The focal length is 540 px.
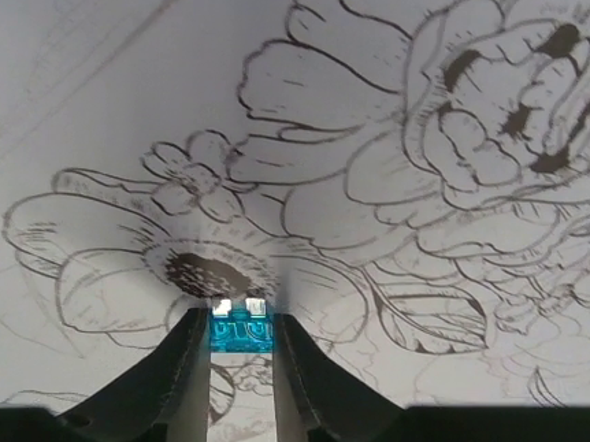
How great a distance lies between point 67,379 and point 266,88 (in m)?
0.114

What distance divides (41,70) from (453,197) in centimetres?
9.4

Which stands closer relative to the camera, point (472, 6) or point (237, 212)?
point (472, 6)

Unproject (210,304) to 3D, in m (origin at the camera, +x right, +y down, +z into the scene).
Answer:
(-0.024, 0.023, 0.146)

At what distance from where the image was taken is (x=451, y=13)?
0.338 feet

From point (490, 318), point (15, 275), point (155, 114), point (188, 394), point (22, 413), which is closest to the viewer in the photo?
point (22, 413)

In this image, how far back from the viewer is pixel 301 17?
0.100m

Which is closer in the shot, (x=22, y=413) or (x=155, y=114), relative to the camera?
(x=22, y=413)

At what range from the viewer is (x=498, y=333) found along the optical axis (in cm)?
16.9

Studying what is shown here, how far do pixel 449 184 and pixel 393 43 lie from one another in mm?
38

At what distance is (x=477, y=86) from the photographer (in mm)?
114

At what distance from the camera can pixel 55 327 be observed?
0.145m

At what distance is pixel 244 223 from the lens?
0.129 metres

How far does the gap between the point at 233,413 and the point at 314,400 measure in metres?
0.111

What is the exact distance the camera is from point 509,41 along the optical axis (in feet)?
0.356

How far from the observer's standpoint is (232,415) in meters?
0.183

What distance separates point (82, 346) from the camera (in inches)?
5.95

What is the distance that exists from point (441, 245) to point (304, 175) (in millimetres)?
44

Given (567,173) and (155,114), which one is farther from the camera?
(567,173)

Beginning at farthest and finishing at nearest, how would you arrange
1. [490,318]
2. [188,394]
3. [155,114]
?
[490,318], [155,114], [188,394]

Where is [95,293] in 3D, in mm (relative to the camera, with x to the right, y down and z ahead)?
(-53, 19, 138)

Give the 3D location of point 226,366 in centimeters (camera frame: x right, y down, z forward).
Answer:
(-2.2, 4.6, 16.5)
